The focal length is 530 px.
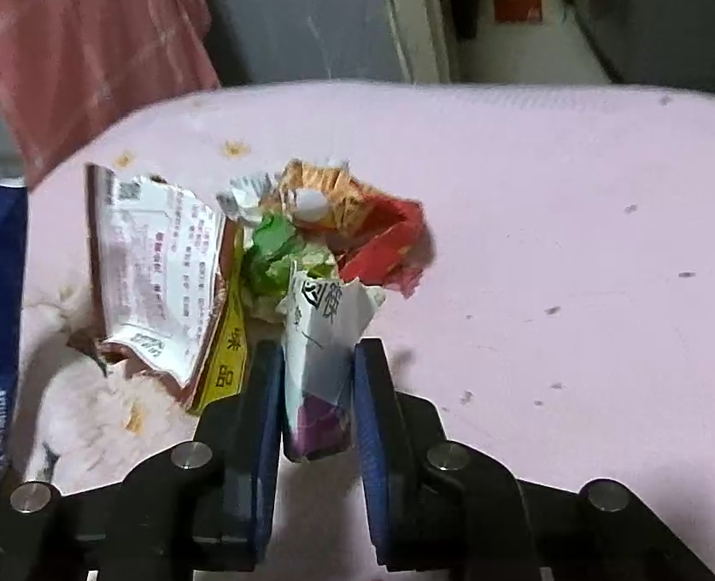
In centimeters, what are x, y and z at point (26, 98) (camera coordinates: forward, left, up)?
(31.4, 24.5, 13.6)

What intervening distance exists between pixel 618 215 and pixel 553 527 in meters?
0.123

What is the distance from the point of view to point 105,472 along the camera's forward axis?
5.52 inches

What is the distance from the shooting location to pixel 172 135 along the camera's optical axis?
26.4cm

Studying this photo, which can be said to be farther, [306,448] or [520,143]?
[520,143]

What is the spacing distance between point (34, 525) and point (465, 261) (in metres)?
0.147

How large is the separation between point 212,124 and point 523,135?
0.531ft

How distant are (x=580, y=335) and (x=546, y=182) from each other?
68mm

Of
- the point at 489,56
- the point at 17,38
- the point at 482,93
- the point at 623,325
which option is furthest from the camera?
the point at 489,56

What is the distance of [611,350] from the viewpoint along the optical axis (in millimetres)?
134

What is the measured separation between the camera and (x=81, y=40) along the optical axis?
14.00 inches

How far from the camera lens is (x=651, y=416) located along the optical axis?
118 mm

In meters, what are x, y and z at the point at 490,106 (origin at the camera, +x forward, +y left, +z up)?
(0.227, -0.063, 0.083)

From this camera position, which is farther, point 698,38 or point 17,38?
point 698,38

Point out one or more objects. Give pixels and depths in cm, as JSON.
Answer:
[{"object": "pink cushion", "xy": [656, 249], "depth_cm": 14.8}, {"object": "white torn wrapper", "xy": [320, 360], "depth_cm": 10.9}]

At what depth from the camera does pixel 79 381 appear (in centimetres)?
17.2

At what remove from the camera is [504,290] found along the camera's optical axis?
16.1 cm

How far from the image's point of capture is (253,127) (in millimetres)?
256
